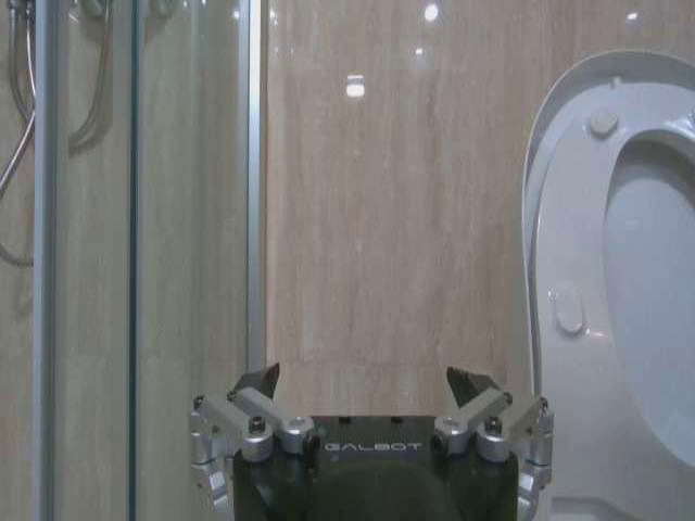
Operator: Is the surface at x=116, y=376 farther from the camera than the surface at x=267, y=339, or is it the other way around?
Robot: The surface at x=267, y=339.
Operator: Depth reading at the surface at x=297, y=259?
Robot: Around 0.751 m.
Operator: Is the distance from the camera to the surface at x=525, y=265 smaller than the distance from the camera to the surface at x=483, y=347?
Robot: Yes.
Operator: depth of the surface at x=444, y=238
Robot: Around 0.749 m.
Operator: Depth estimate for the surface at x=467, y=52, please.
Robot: Around 0.761 m.
